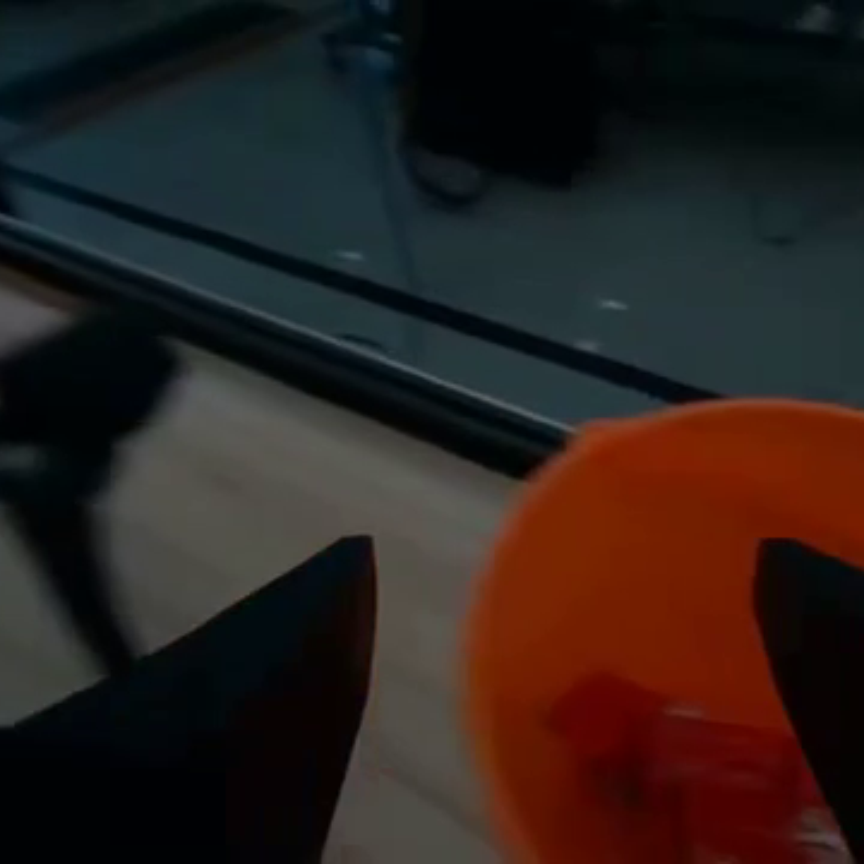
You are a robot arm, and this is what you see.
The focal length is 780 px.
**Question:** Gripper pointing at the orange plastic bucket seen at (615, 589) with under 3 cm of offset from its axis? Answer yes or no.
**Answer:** no

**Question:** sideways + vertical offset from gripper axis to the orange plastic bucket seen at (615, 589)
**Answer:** 2.0 cm right, then 5.6 cm down

